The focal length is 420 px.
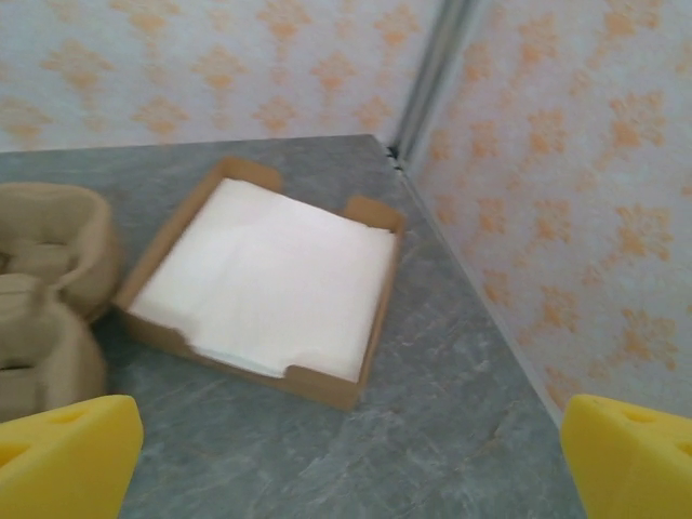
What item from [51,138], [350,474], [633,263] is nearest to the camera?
[350,474]

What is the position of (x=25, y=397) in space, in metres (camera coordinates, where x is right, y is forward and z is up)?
(-0.211, 0.272, -0.092)

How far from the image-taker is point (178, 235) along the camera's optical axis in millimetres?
404

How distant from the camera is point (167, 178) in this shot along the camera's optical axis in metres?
0.498

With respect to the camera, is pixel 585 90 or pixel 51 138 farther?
pixel 51 138

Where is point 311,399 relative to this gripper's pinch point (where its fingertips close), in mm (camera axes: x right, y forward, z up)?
(-33, 269, -88)

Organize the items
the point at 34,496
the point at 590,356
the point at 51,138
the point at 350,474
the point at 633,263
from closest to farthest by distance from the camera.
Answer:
the point at 34,496
the point at 350,474
the point at 633,263
the point at 590,356
the point at 51,138

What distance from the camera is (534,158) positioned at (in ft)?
1.498

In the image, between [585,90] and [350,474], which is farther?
[585,90]

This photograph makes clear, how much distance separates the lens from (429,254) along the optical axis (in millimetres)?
511

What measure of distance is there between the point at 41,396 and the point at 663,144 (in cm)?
49.1

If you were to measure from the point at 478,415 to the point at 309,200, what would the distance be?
0.306 m

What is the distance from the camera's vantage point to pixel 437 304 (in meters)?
0.465

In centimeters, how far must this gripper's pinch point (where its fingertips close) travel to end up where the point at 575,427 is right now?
4.8

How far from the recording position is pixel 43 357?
11.19 inches

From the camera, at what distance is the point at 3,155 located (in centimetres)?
46.6

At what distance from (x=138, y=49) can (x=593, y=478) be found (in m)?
0.524

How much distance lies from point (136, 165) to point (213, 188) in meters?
0.125

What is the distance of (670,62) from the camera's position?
32.4 cm

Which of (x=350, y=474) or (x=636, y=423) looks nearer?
(x=636, y=423)

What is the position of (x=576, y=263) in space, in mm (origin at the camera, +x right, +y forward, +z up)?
(229, 424, -7)

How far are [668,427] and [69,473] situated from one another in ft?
0.340

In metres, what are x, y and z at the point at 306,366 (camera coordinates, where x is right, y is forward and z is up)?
(-0.036, 0.349, -0.091)

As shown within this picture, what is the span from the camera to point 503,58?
477 millimetres

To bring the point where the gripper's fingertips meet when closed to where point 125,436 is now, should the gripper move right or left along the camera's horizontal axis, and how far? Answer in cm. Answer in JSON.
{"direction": "left", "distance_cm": 4.7}

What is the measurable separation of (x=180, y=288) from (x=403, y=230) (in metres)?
0.274

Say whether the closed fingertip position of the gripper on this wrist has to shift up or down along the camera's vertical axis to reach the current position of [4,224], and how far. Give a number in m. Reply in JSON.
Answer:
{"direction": "up", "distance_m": 0.060}
